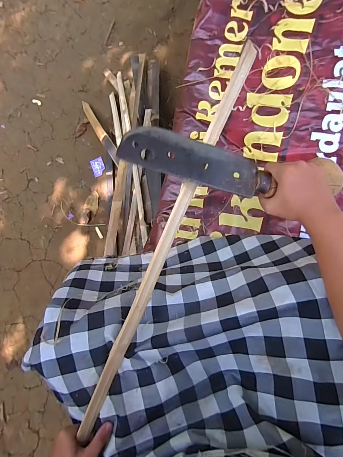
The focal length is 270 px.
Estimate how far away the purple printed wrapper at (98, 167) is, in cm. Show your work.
Opposite edges: (94, 158), (101, 176)
Actual span ≈ 8.3 cm
Apparent span = √((101 − 94)² + (176 − 158)²) = 19 px
Depth = focal length × actual span ÷ apparent span = 270 × 8.3 ÷ 19 = 117.9 cm
